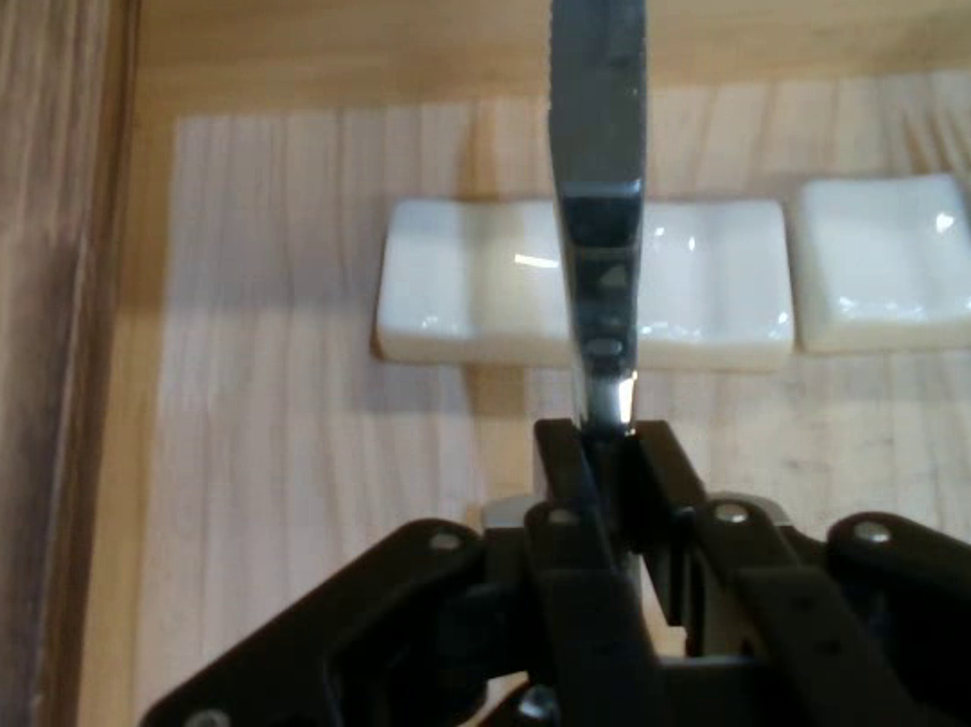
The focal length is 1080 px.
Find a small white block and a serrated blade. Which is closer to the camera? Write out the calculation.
Small white block: pixel (885, 250), depth: about 27.3 cm
Serrated blade: pixel (598, 97), depth: about 13.1 cm
Comparison: 13.1 < 27.3
Closer: serrated blade
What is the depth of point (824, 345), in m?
0.278
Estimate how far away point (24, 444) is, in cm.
18.8
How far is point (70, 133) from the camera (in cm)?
20.9
